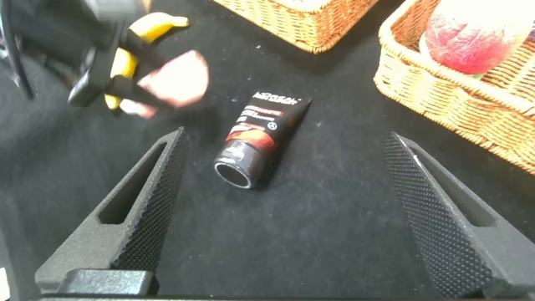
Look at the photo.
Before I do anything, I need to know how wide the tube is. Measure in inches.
about 2.1 inches
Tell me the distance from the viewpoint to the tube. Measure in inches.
about 11.8 inches
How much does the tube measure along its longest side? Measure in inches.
about 4.8 inches
